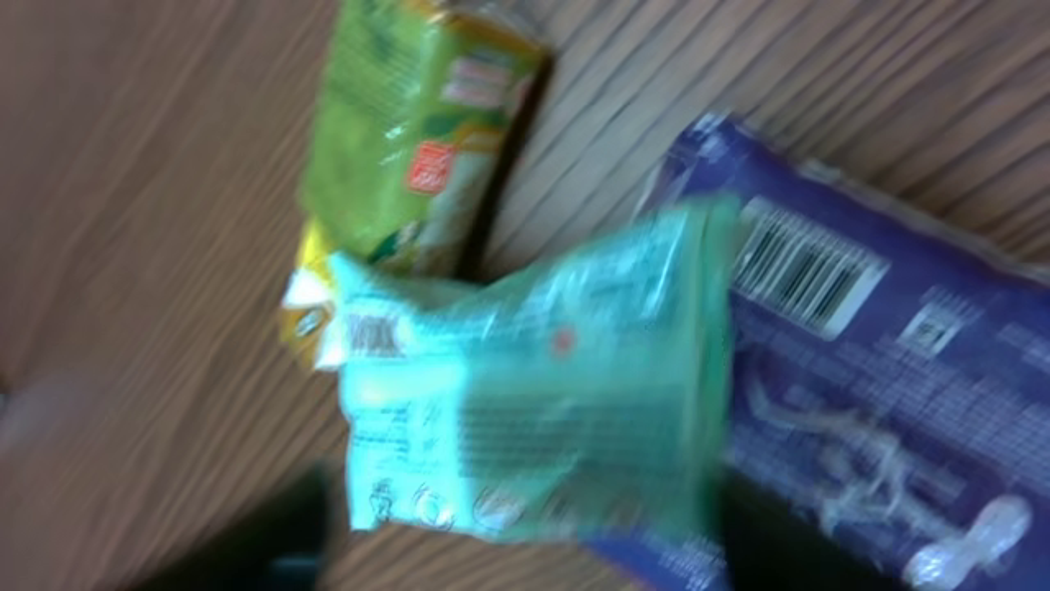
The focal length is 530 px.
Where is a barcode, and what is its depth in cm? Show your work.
Location: (811, 273)
Edge pixels: (747, 243), (862, 302)
Size in the image = √((862 - 747)² + (302 - 243)²) = 129 px
True size ≈ 2.8 cm
Depth = focal length × true size / size in the image = 530 × 2.8 / 129 = 11.5 cm
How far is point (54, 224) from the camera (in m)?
0.282
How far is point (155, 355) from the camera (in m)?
0.277
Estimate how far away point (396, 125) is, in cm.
15.0
